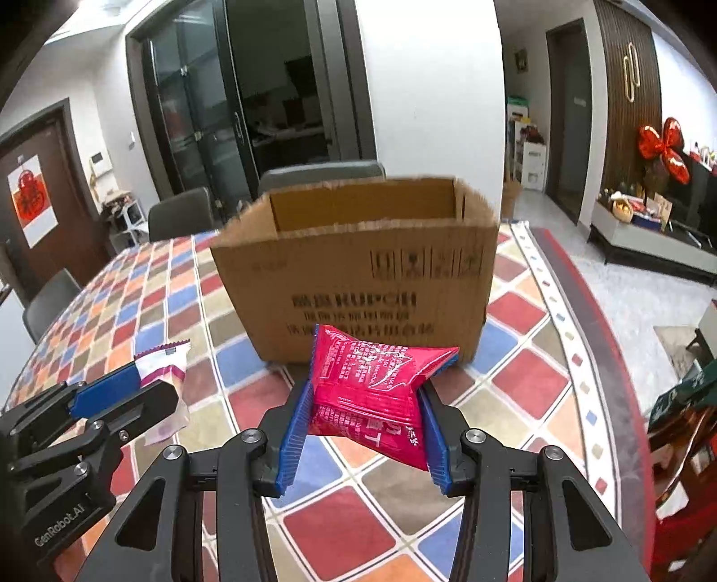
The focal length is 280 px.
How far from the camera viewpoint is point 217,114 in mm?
1225

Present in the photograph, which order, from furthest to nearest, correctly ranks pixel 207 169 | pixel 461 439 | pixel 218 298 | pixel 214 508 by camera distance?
pixel 207 169 → pixel 218 298 → pixel 214 508 → pixel 461 439

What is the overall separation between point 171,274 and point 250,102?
3.48m

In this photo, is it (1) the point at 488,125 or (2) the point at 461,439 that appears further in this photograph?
(1) the point at 488,125

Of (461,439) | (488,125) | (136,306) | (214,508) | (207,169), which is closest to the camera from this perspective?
(461,439)

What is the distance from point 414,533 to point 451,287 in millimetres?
191

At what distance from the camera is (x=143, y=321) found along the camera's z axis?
403mm

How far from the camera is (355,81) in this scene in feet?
3.12

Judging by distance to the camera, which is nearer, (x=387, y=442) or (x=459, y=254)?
(x=387, y=442)

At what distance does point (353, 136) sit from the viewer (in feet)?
4.05

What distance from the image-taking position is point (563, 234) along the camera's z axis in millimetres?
1827

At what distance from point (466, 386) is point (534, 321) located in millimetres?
134

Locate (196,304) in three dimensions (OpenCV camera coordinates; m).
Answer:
(-0.276, 0.019, 0.414)

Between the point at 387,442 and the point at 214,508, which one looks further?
the point at 214,508

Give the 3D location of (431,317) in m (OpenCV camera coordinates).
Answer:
(0.059, 0.022, 0.220)

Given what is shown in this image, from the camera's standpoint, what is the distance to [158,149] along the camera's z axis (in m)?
1.36

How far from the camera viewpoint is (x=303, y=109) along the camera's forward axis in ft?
9.35

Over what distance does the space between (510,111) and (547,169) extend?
980 mm

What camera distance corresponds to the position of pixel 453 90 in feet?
2.92

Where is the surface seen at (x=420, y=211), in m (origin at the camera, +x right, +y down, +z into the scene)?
(0.072, -0.094, 0.309)

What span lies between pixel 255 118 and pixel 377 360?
3.90 meters

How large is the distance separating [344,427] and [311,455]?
5.78 inches

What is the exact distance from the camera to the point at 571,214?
2063 mm
